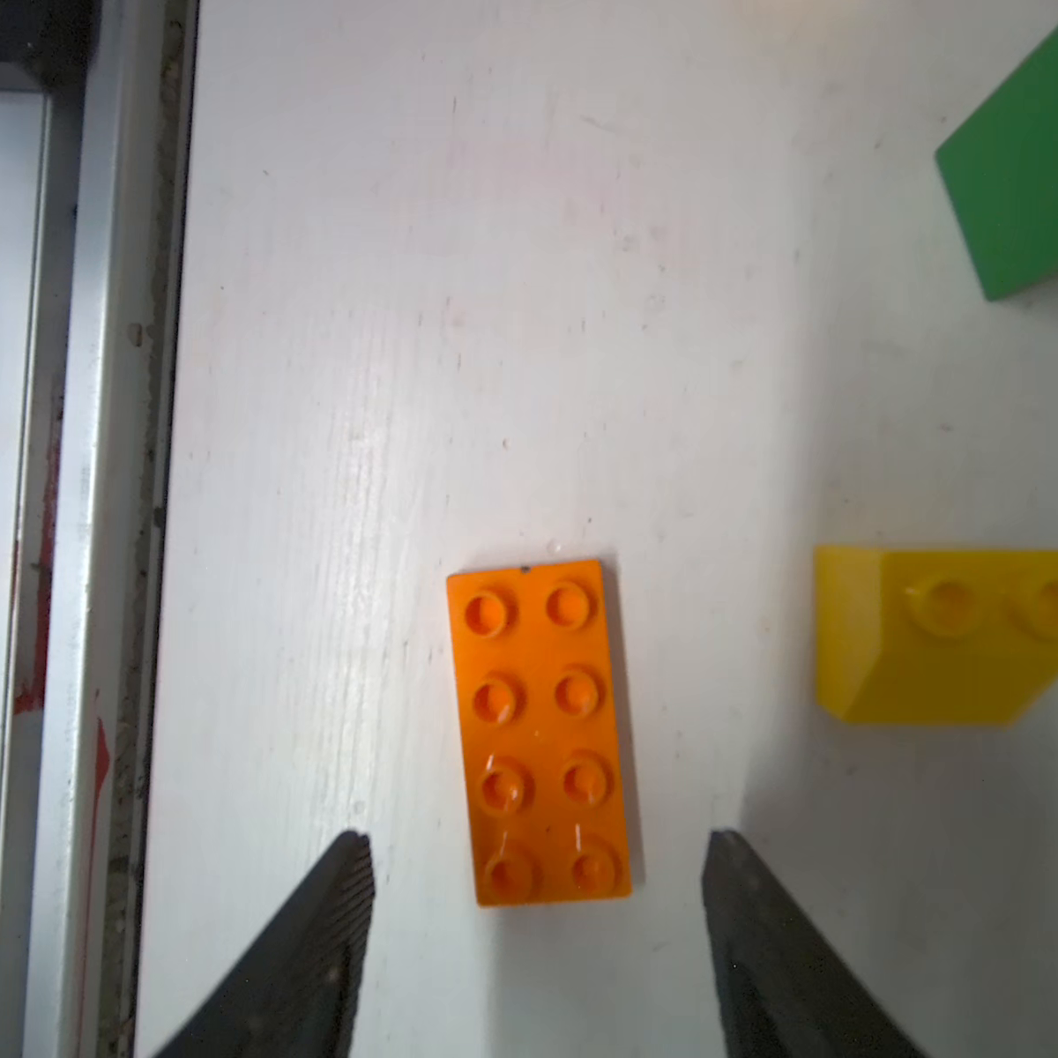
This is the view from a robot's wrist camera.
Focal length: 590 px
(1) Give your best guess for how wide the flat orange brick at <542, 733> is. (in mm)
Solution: My estimate is 32 millimeters.
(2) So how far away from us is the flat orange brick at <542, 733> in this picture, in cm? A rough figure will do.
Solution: 12 centimeters or so.
